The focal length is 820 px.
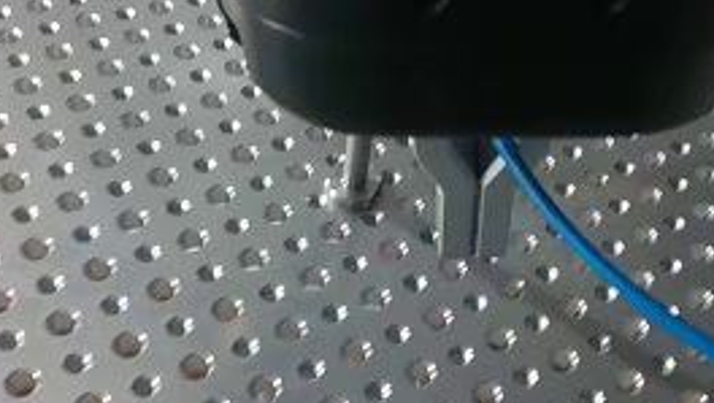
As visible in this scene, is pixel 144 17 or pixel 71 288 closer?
pixel 71 288

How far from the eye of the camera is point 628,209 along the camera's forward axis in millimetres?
287

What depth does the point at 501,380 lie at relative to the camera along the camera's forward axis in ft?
0.787

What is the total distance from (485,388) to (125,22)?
196mm

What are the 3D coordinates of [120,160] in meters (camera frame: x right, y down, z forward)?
(-0.078, -0.014, 0.280)

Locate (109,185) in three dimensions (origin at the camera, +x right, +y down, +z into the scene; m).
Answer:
(-0.080, -0.005, 0.274)

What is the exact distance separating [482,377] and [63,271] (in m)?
0.128

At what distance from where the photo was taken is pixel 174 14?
1.081 ft

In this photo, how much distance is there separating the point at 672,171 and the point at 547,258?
0.229 feet

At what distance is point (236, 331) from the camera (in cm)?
24.3

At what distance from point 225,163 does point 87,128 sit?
0.162ft

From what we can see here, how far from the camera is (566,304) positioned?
10.19 inches

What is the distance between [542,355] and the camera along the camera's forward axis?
246 millimetres

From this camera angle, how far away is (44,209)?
0.264 metres

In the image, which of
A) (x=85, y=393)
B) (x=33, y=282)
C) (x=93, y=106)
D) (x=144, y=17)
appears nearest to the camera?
(x=85, y=393)

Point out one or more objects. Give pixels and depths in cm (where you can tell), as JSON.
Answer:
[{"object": "thin upright post", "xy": [361, 171], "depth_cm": 27.0}, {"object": "blue cable", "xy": [696, 339]}]

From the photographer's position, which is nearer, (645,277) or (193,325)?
(193,325)

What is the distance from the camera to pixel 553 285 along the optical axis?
26.3cm
